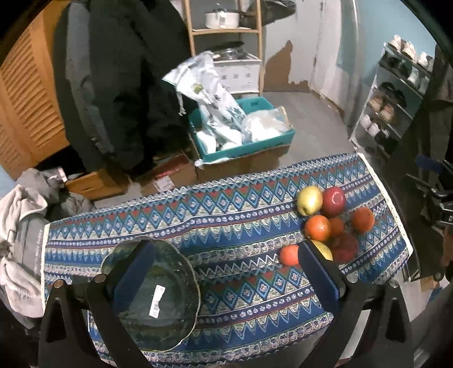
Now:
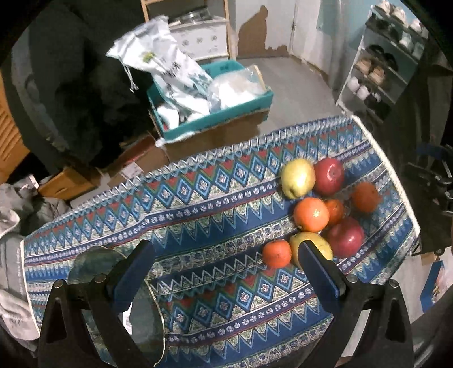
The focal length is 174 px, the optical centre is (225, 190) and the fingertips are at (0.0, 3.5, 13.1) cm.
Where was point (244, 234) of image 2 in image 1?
[266, 239]
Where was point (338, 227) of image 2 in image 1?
[339, 240]
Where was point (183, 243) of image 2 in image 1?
[220, 241]
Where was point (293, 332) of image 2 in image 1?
[300, 321]
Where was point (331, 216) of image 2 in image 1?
[333, 231]
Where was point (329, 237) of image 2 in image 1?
[331, 247]
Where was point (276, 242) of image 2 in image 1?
[290, 247]
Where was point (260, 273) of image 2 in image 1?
[276, 270]
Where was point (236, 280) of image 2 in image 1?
[258, 274]
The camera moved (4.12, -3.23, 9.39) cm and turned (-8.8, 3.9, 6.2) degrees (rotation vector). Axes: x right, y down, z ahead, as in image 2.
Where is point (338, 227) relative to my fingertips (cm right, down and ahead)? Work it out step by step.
Match in image 1: (339, 240)
Lens distortion: large, but it mostly cancels out here
Corrected for the turn = (339, 240) rotated by (8.8, -3.9, -6.2) degrees = (323, 200)
Shift in y = 200 - 227 = -27 px
Pixels from centre = 200 - 190 = 10 px
Depth = (focal length * move down - pixels from centre * move ahead) / shift = (174 * (-3.23) - 10 * 9.39) / (-27) = (-562.02 - 93.9) / (-27) = -655.92 / (-27) = 24.3 cm
Right of the camera ~ 19.0 cm
Down from the camera ~ 6.2 cm
Offset = (right, down, depth) - fingertips = (19.0, 6.2, 24.3) - (0.0, 3.5, 13.1) = (19.0, 2.7, 11.2) cm
Would closing now pinch that exact spot? no
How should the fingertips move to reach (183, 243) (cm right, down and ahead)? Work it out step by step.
Match in image 1: (220, 241)
Lens distortion: too large to triangulate
Estimated depth ~ 26.5 cm
Right of the camera ~ -6.8 cm
Down from the camera ~ 8.4 cm
Offset = (right, down, depth) - fingertips = (-6.8, 8.4, 26.5) - (0.0, 3.5, 13.1) = (-6.8, 4.9, 13.4) cm
Would closing now pinch that exact spot? no
